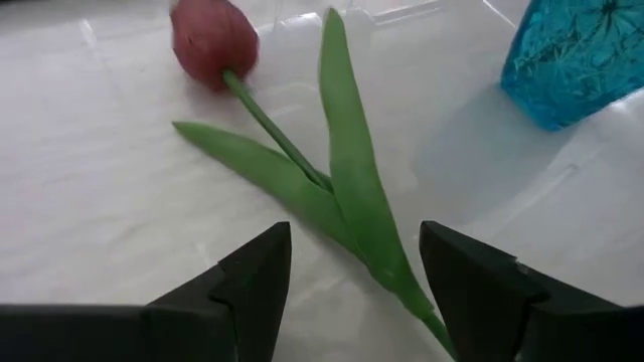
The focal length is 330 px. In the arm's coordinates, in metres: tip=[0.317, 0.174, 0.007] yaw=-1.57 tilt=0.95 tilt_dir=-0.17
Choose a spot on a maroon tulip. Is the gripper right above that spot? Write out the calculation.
Maroon tulip: pixel (212, 42)
Spot straight below the gripper: (352, 244)
Gap right in the picture ≈ -0.058 m
Gap up in the picture ≈ 0.073 m
Picture right, in the arm's axes = (cos(yaw), sin(yaw)) = (cos(-1.57), sin(-1.57)) = (0.001, -1.000)
Picture up, in the arm's axes = (-sin(yaw), cos(yaw)) = (1.000, 0.001)
Move = gap right × picture right + gap up × picture up = -0.058 × (0.001, -1.000) + 0.073 × (1.000, 0.001) = (0.073, 0.058) m
Goal = tip + move = (0.317, 0.174) + (0.073, 0.058) = (0.390, 0.232) m
Length of the move = √(0.073² + 0.058²) = 0.093 m
Lined up (within 0.02 m)? 0.093 ≥ 0.02, so no
